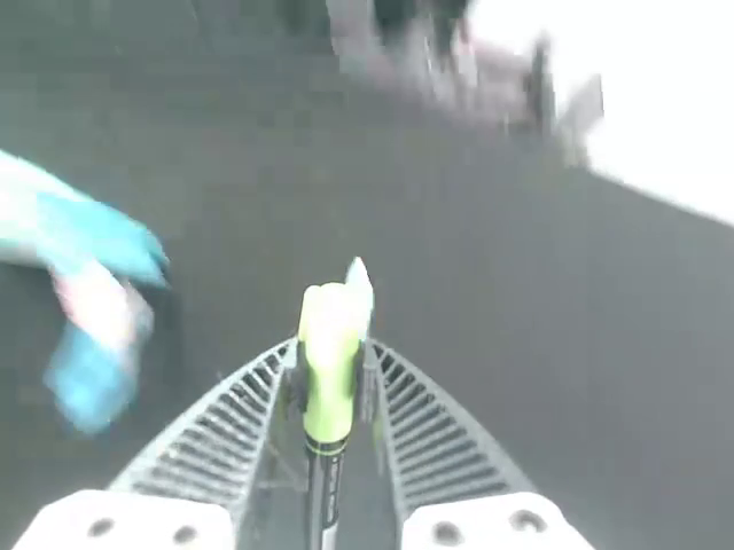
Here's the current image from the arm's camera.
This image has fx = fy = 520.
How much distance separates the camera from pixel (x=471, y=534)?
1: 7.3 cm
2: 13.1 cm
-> 1
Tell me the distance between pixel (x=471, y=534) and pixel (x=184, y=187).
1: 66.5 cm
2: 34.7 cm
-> 2
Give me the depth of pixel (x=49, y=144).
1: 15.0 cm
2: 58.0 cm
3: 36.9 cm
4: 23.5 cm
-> 3
